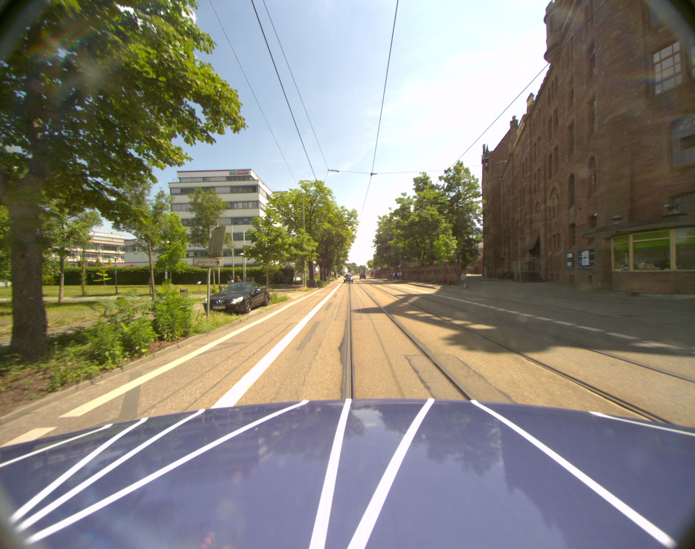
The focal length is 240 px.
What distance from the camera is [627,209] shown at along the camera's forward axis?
13.1 m

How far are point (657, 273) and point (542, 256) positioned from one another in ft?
56.0

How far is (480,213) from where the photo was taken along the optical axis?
4307 centimetres

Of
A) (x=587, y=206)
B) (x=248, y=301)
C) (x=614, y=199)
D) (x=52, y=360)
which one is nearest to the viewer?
(x=52, y=360)

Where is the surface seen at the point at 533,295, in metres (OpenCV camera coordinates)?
(11.84, 1.13, 15.64)

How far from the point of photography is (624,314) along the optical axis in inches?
339

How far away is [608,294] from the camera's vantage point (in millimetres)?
13158

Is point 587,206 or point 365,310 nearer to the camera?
point 365,310

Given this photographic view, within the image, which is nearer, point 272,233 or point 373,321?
point 373,321

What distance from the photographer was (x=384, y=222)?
7730 centimetres

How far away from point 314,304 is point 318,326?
600 centimetres

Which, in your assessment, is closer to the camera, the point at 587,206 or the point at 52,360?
the point at 52,360

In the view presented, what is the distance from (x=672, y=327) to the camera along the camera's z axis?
22.2 feet

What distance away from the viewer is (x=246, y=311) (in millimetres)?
10143

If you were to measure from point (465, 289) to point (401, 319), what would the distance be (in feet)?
50.8

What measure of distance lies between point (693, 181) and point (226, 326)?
21.1 metres

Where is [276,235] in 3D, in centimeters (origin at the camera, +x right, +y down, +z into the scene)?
(-479, -276, 1618)

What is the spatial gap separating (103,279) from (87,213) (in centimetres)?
5183

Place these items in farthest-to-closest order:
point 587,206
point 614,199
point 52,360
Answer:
point 587,206
point 614,199
point 52,360

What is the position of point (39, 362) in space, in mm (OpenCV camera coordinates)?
(-5010, 1381, 3954)

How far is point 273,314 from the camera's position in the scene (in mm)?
11210

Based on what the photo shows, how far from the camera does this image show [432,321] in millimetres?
8320

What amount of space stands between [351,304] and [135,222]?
9631 mm
